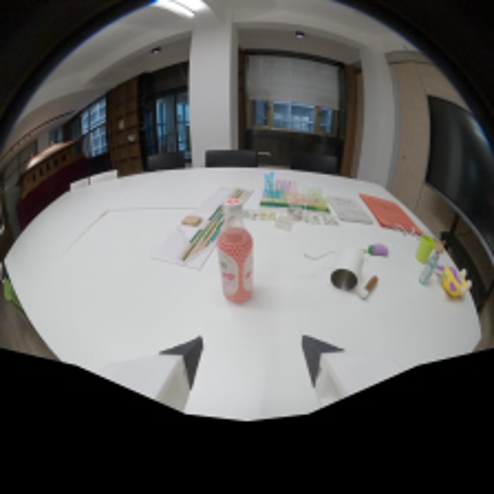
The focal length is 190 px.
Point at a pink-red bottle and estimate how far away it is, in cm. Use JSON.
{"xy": [234, 243], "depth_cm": 31.8}
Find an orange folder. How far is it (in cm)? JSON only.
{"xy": [389, 215], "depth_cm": 76.4}
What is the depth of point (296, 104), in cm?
370.9
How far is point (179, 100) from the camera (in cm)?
387.1
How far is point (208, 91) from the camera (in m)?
2.041
